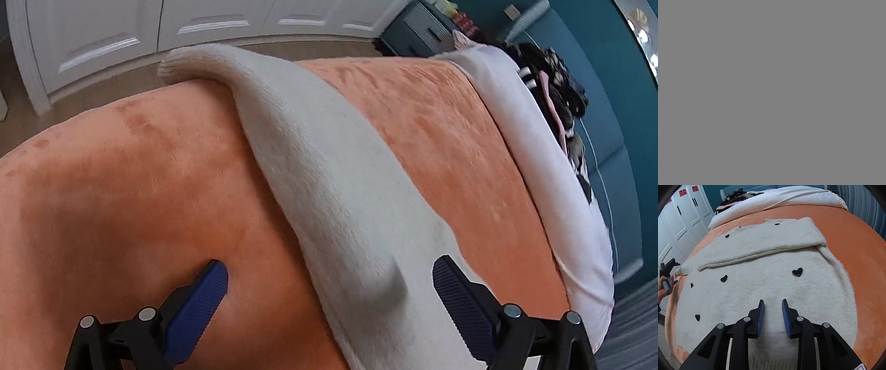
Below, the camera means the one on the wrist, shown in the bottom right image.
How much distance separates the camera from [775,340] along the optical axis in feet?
0.324

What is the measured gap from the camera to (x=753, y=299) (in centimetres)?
14.1

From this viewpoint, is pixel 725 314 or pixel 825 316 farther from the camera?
pixel 725 314

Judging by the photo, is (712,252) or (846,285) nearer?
(846,285)

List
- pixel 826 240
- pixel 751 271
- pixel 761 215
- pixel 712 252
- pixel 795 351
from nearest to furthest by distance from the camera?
pixel 795 351, pixel 751 271, pixel 826 240, pixel 712 252, pixel 761 215

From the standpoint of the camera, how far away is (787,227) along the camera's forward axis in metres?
0.259

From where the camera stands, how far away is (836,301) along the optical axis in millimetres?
107

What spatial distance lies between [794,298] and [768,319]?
49 mm

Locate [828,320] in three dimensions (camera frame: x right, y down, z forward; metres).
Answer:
(0.080, 0.056, 0.097)

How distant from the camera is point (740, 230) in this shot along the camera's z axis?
12.77 inches

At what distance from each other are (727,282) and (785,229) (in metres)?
0.234

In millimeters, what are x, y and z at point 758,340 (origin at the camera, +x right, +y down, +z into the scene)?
(-20, 85, 102)

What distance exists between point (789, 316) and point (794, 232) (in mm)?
229

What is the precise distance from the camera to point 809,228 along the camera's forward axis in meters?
0.206

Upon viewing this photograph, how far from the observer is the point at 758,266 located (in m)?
0.180

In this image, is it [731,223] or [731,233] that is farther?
[731,223]

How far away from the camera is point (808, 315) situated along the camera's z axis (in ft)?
0.357

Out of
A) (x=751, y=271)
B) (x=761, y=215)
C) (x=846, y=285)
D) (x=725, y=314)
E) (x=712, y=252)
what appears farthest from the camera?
(x=761, y=215)

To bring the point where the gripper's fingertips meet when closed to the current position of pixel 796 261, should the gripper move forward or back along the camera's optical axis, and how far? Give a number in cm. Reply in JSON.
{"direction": "forward", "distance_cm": 3.8}

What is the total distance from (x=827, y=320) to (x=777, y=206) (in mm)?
857

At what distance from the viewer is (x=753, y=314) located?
89 millimetres

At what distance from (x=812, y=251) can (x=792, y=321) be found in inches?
6.25

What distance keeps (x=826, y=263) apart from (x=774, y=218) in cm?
37.1

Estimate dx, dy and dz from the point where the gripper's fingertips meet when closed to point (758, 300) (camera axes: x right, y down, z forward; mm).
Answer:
(-23, -5, 9)

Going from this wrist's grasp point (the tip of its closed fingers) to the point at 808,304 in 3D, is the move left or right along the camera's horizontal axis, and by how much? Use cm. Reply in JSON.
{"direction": "right", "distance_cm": 5.1}

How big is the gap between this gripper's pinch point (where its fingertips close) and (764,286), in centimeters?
3.7

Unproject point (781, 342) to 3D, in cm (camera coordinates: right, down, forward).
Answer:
(1.2, 8.3, 9.6)
